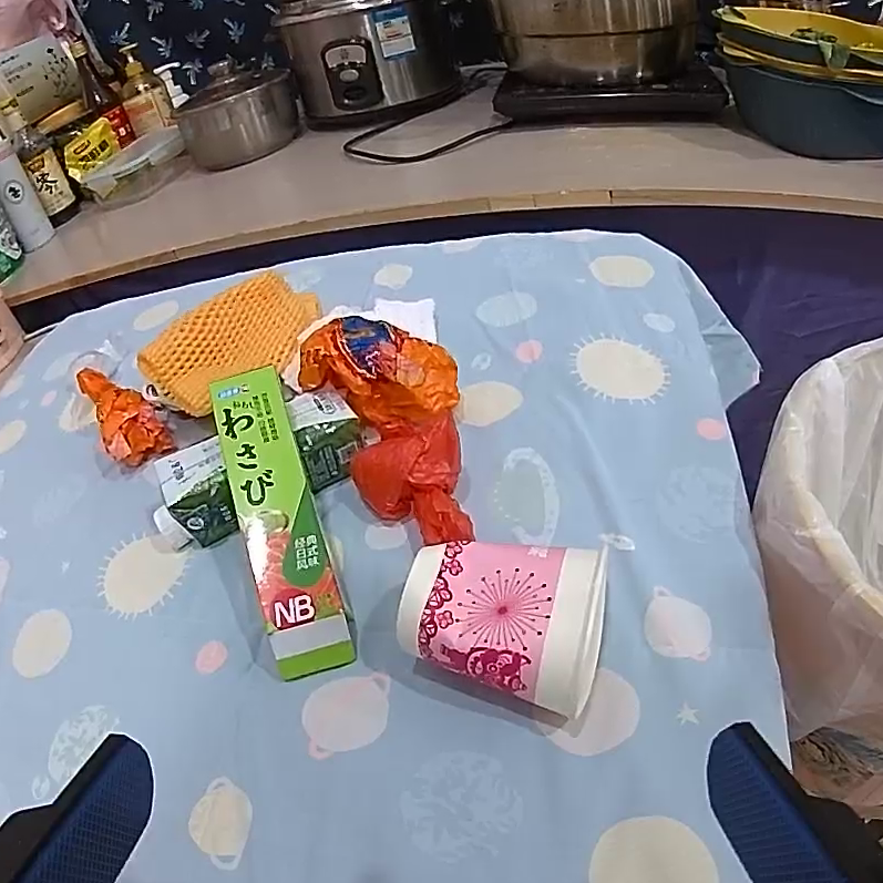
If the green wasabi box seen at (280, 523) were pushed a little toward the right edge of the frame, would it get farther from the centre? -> no
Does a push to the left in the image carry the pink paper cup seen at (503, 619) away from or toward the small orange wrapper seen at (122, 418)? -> toward
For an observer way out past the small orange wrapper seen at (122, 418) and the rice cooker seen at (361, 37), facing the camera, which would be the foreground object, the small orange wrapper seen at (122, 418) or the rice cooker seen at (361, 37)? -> the rice cooker
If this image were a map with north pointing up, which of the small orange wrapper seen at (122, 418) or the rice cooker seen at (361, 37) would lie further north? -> the rice cooker
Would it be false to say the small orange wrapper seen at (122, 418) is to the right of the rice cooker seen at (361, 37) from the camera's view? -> yes
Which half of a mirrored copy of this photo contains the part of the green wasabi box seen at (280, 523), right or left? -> right
